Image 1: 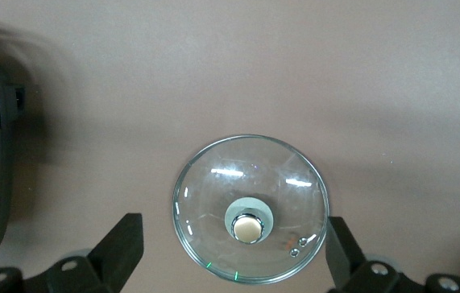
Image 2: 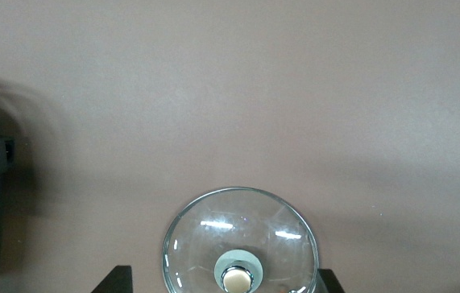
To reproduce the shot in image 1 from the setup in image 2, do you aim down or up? down
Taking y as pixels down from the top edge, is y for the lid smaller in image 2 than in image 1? no
